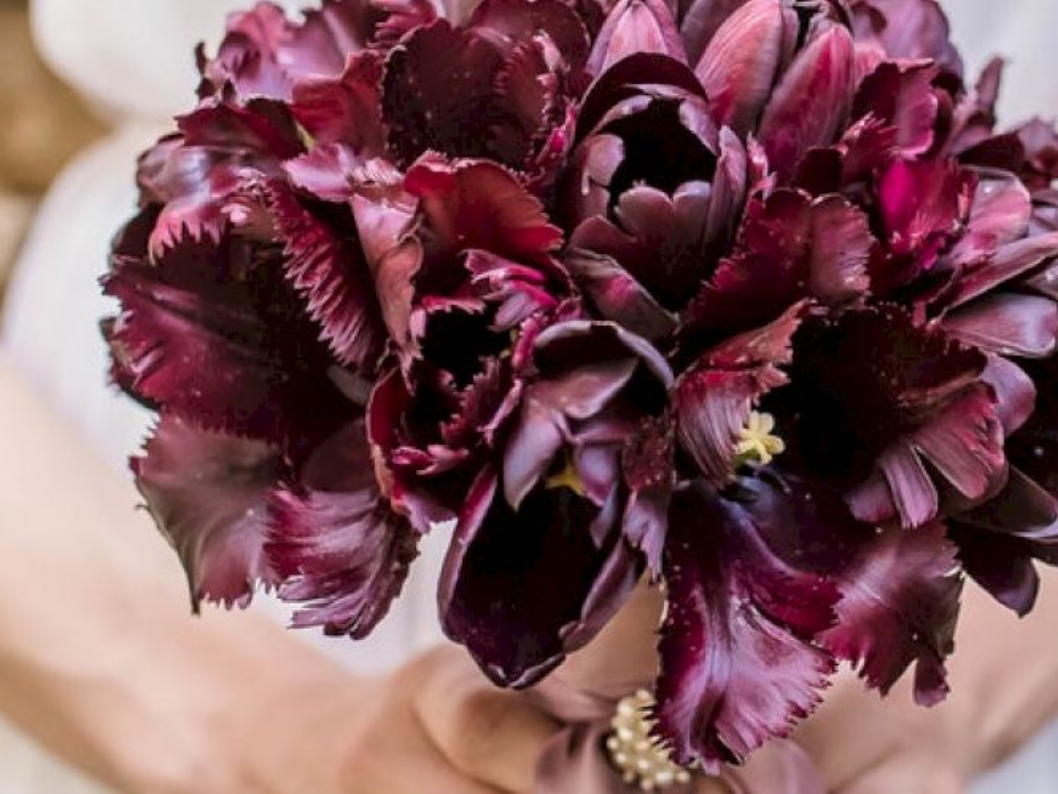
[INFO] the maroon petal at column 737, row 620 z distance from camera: 24.9 inches
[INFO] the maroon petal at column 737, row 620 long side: 2.4 inches
